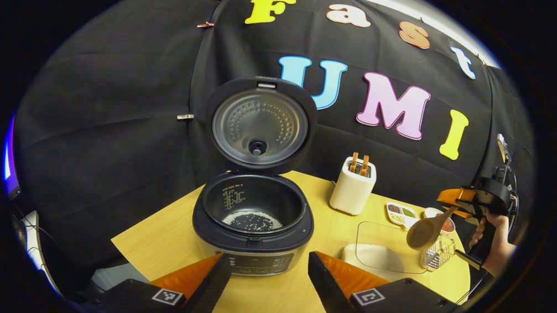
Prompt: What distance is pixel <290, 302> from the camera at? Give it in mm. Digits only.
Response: 220

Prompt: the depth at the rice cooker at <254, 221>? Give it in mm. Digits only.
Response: 387

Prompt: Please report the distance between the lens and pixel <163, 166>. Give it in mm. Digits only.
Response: 829

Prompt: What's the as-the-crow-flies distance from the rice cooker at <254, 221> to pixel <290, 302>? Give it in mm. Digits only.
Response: 231

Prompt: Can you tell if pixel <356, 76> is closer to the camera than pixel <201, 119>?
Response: yes

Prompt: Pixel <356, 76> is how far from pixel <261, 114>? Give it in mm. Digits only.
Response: 640

